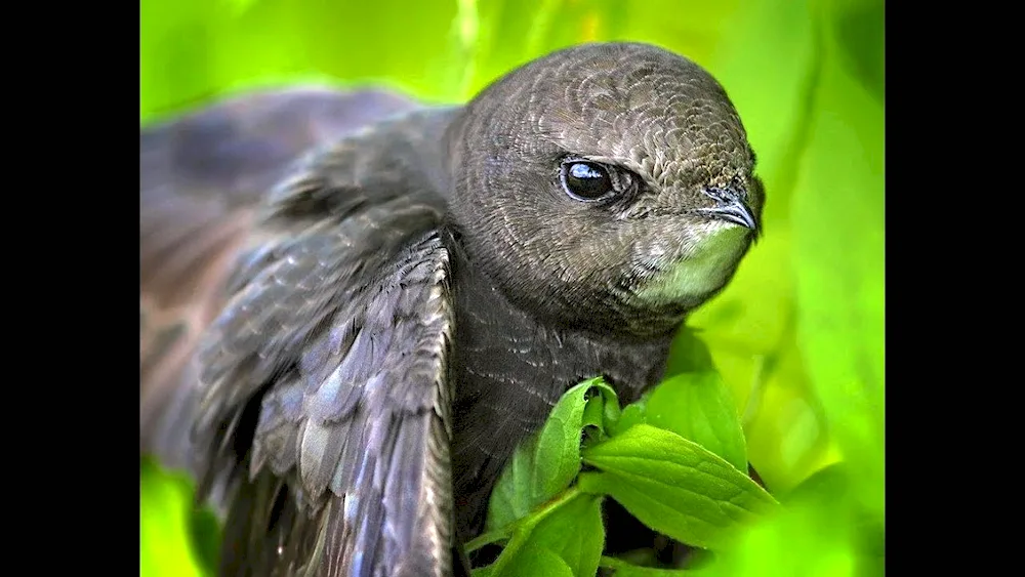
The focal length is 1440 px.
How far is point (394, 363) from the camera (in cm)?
17.4
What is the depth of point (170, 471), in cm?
19.3
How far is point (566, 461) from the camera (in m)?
0.17
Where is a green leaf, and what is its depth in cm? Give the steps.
Position in the image: (675, 486)
Opposite edges: (585, 451), (755, 517)
Apparent size = sqrt((755 - 585)^2 + (517 - 451)^2) = 182 px
Actual size: about 2.1 cm
Distance from the camera = focal length * actual size / apparent size = 1440 * 2.1 / 182 = 16.6 cm
